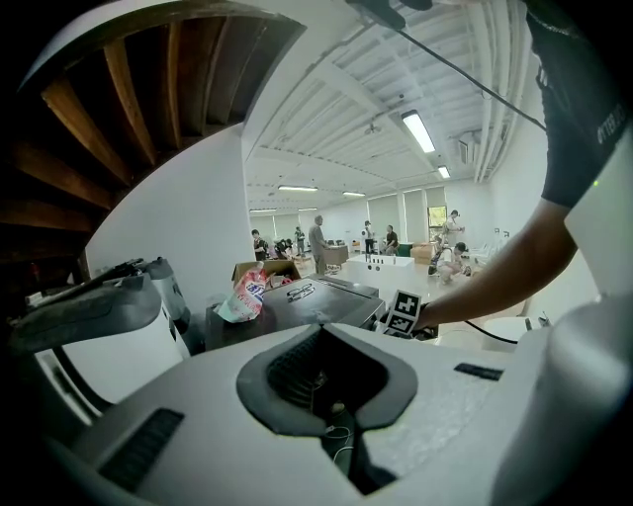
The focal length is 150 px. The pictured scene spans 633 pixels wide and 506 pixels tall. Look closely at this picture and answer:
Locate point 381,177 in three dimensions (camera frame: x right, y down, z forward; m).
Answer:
(2.025, -2.386, 4.310)

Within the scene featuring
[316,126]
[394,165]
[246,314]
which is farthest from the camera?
[394,165]

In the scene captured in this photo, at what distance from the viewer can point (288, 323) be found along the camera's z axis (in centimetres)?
47.5

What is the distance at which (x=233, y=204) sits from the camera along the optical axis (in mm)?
1490

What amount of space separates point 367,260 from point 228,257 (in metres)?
2.96

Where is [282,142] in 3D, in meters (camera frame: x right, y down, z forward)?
(-0.597, -1.818, 2.138)

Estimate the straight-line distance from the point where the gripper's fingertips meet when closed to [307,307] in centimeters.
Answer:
49.3

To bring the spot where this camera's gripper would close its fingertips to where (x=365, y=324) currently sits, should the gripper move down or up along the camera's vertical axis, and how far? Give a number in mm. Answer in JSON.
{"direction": "down", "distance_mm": 178}

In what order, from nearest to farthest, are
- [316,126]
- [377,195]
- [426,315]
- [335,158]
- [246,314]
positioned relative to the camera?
[426,315], [246,314], [316,126], [335,158], [377,195]

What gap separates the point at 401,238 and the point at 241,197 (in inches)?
204.70

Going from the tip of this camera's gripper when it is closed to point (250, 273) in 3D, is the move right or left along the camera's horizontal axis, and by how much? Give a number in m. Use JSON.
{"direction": "left", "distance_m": 0.285}

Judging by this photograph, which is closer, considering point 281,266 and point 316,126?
point 281,266

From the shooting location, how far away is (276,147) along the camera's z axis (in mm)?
2254

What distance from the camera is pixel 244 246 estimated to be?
5.316ft

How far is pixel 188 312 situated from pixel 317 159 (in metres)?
3.35

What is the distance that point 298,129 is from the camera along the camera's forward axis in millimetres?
1852

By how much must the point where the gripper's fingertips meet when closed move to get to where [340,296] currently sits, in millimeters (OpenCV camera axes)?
(90, 146, 523)

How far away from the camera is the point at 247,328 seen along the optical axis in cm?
45.4

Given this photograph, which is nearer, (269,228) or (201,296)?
(201,296)

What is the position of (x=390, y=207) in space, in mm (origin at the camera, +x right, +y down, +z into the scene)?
(2578, -1597, 4944)

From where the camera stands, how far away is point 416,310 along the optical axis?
30.6cm

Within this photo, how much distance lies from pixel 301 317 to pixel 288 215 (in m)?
5.57

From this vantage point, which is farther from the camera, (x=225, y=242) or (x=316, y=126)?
(x=316, y=126)

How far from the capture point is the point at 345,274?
4.42 meters

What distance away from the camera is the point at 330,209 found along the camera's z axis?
222.69 inches

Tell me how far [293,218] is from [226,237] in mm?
4367

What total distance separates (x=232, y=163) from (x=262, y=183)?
2695 mm
